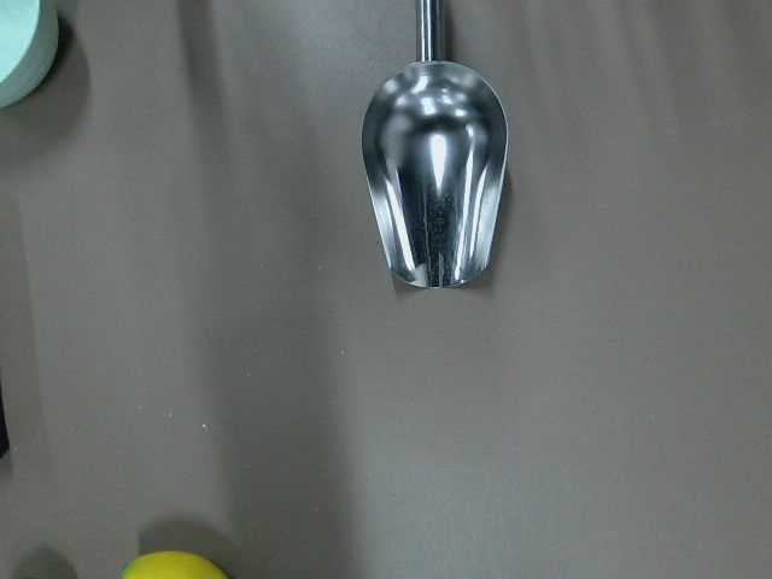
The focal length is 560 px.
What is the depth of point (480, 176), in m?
0.370
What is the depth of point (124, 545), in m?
0.405
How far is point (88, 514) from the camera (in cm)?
40.8
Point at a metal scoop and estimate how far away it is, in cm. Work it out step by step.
Position in the image: (437, 205)
Edge pixels: (362, 144), (507, 144)
Span in the image = 507 - 362 = 145 px
Actual span: about 9.5 cm
Depth = focal length * actual span / span in the image = 560 * 9.5 / 145 = 36.7 cm
